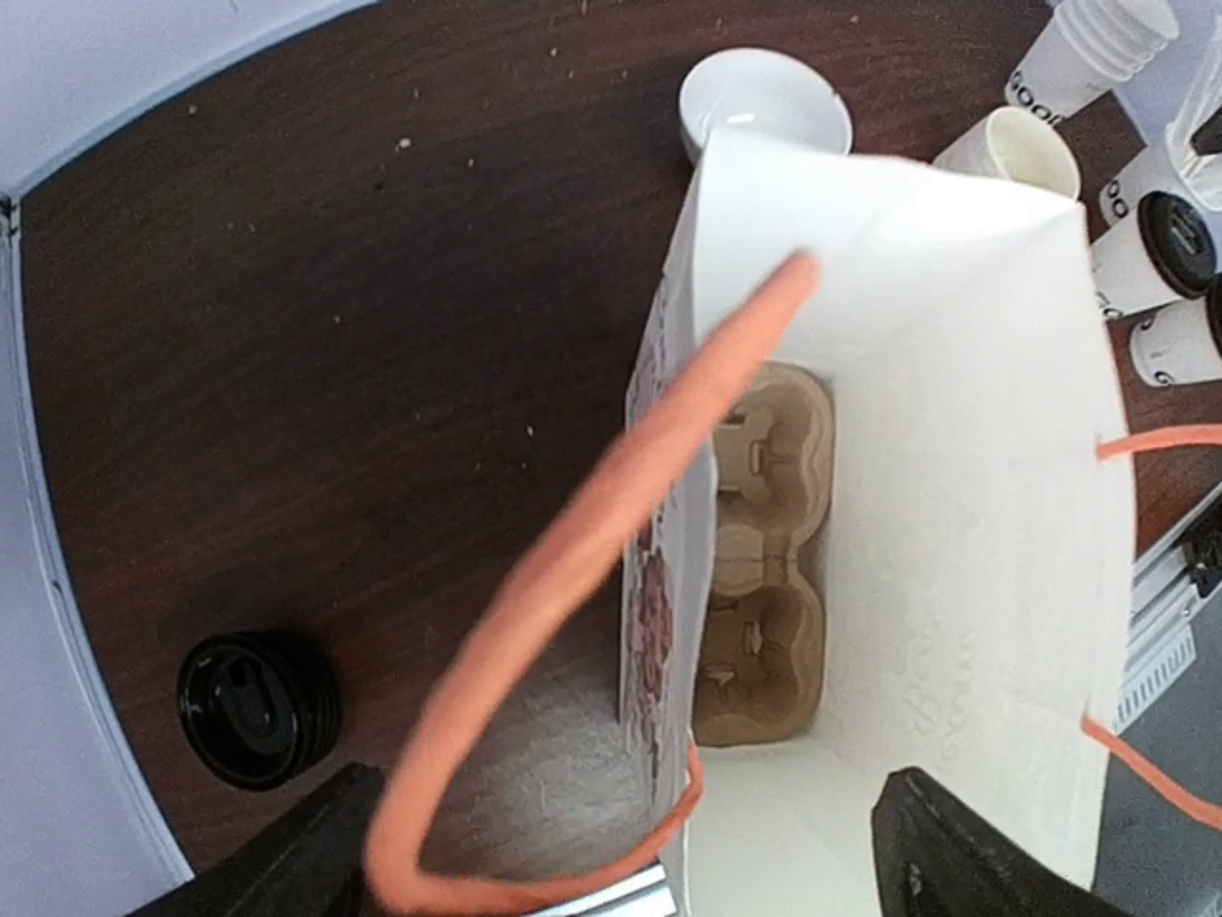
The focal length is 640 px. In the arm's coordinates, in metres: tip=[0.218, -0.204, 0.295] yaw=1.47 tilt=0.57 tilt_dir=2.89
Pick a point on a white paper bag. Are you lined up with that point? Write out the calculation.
White paper bag: pixel (969, 562)
Where the gripper would land: (587, 630)
Error right in the picture ~ 0.135 m
Error up in the picture ~ 0.039 m
Picture right, in the arm's axes = (cos(yaw), sin(yaw)) = (cos(1.47), sin(1.47)) = (0.101, 0.995)
Picture up, in the arm's axes = (-sin(yaw), cos(yaw)) = (-0.995, 0.101)
Move = error right * picture right + error up * picture up = 0.135 * (0.101, 0.995) + 0.039 * (-0.995, 0.101) = (-0.025, 0.138) m
Target = tip + move = (0.218, -0.204) + (-0.025, 0.138) = (0.193, -0.066) m
Length of the move = sqrt((-0.025)**2 + 0.138**2) = 0.140 m
Lined up (within 0.02 m)? 0.140 >= 0.02, so no
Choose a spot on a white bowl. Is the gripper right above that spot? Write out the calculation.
White bowl: pixel (745, 86)
Where the gripper would land: (587, 630)
Error right in the picture ~ 0.100 m
Error up in the picture ~ 0.364 m
Picture right, in the arm's axes = (cos(yaw), sin(yaw)) = (cos(1.47), sin(1.47)) = (0.101, 0.995)
Picture up, in the arm's axes = (-sin(yaw), cos(yaw)) = (-0.995, 0.101)
Move = error right * picture right + error up * picture up = 0.100 * (0.101, 0.995) + 0.364 * (-0.995, 0.101) = (-0.352, 0.136) m
Target = tip + move = (0.218, -0.204) + (-0.352, 0.136) = (-0.134, -0.068) m
Length of the move = sqrt((-0.352)**2 + 0.136**2) = 0.377 m
Lined up (within 0.02 m)? 0.377 >= 0.02, so no
